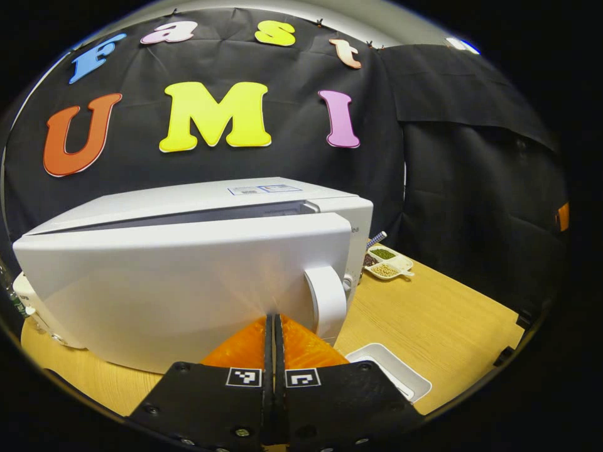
Measured from the camera, point <369, 337> is 0.273 meters away.
Of point <339, 228> and point <376, 233>, the shallower in depth is point <339, 228>.
In camera coordinates, point <281, 123> has a depth of 0.596 meters.
Comparing point <314, 166> with point <226, 333>, the object at greater depth is point <314, 166>.
